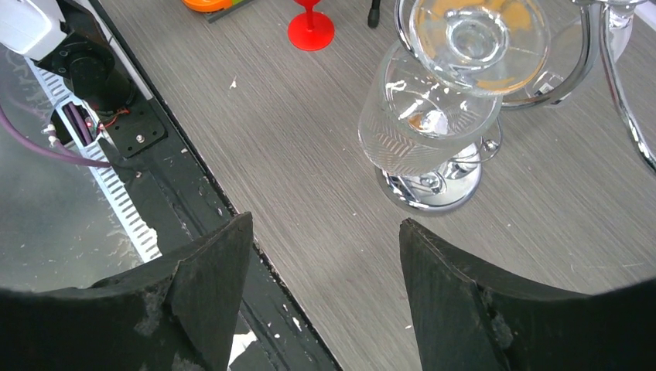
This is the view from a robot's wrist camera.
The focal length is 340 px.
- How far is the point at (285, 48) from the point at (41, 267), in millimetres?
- 458mm.
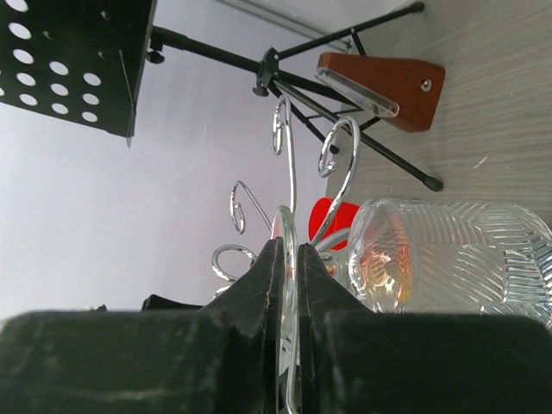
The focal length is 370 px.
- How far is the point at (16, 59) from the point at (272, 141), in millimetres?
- 513mm.
